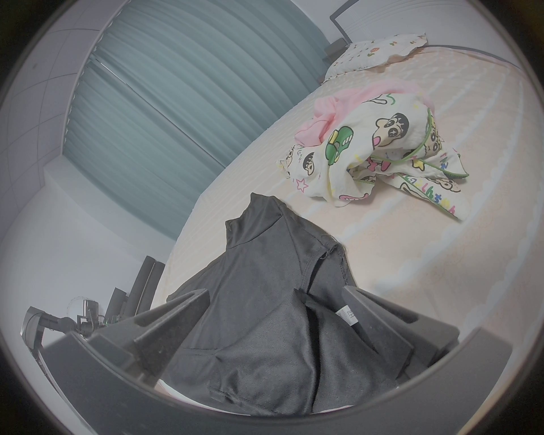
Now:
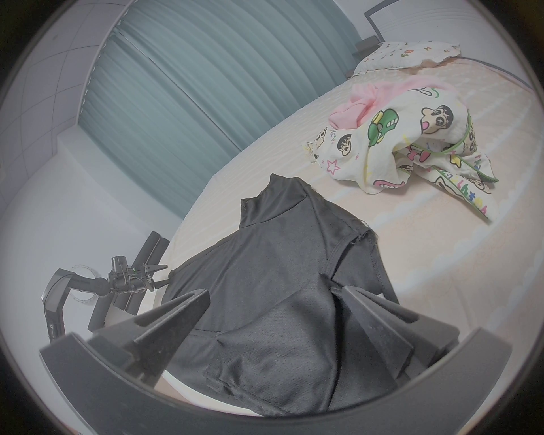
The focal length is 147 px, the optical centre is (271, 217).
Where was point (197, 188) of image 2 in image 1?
[187, 208]
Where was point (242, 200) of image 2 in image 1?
[227, 222]
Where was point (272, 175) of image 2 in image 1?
[252, 194]
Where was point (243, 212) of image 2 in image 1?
[229, 234]
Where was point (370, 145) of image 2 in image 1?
[329, 164]
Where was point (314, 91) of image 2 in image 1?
[289, 101]
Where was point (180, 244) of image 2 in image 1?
[175, 268]
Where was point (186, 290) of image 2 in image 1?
hidden
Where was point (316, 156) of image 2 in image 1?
[289, 173]
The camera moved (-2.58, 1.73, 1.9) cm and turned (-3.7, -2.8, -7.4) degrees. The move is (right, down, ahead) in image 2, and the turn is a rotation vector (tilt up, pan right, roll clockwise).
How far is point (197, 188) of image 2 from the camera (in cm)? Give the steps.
In image 1: (187, 208)
Lens distortion: too large to triangulate
Depth by eye ~ 194.5 cm
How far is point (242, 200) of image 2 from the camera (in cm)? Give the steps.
In image 1: (227, 222)
Lens distortion: small
With the camera's turn undone = (227, 222) rotated by (3.7, 2.8, 7.4) degrees = (235, 207)
Shift in x = 235 - 242 = -7 px, too small to triangulate
Depth by eye ~ 36.9 cm
